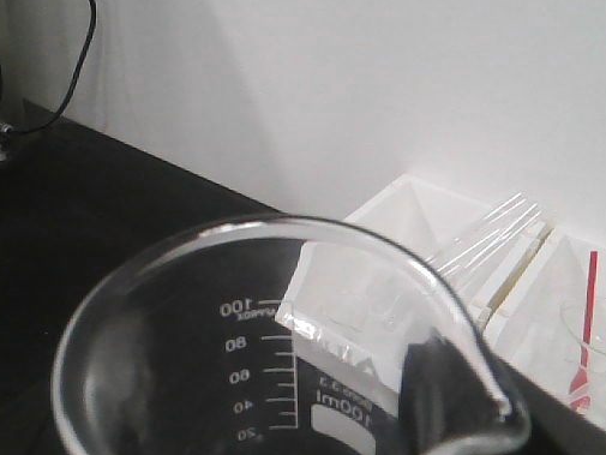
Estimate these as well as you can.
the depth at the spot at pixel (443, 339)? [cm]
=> About 10.3 cm.
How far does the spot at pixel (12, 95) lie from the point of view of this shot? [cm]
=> About 83.5 cm.
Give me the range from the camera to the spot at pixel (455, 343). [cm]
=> About 10.1 cm.
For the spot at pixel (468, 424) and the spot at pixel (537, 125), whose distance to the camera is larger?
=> The spot at pixel (537, 125).
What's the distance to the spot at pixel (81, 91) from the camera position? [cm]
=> About 95.0 cm.
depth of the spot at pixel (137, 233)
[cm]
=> About 75.5 cm.
